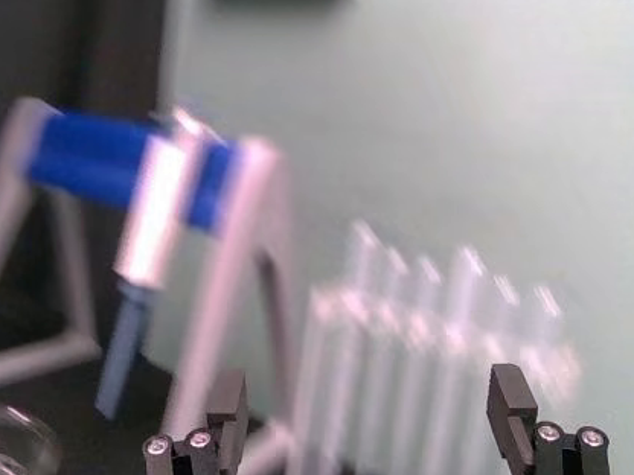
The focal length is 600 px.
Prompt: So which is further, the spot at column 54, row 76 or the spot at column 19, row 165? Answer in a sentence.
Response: The spot at column 54, row 76 sits farther back.

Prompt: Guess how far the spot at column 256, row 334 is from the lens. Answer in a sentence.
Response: It's 102.5 centimetres away.

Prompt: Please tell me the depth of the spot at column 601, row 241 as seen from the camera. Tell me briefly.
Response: 67.6 centimetres or so.

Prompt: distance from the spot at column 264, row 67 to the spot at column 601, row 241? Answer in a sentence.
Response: I get 55.6 centimetres.

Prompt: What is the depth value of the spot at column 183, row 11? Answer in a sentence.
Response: It's about 103.0 centimetres away.

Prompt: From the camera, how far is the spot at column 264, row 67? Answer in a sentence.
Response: I'd estimate 93.9 centimetres.

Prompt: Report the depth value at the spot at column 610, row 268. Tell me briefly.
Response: Maybe 67.4 centimetres.

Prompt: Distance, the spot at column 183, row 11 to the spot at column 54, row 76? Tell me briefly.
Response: Just about 25.3 centimetres.

